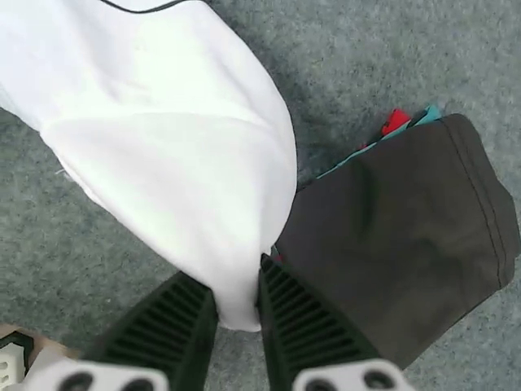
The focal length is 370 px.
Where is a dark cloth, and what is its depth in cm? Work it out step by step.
Location: (404, 236)
Endpoints: (351, 160), (472, 308)
Size in pixels = √((472 − 351)² + (308 − 160)²) = 191 px
Physical size ≈ 14.9 cm
Depth = focal length × physical size / size in pixels = 370 × 14.9 / 191 = 28.9 cm
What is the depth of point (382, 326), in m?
0.257
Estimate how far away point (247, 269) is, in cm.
12.0
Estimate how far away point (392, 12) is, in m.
0.309
